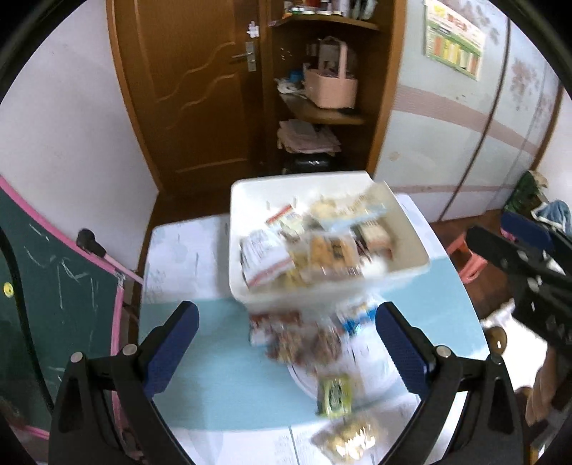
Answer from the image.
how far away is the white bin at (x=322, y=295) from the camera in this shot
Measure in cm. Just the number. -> 30.6
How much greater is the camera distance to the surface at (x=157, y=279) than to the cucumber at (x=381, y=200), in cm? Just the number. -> cucumber not found
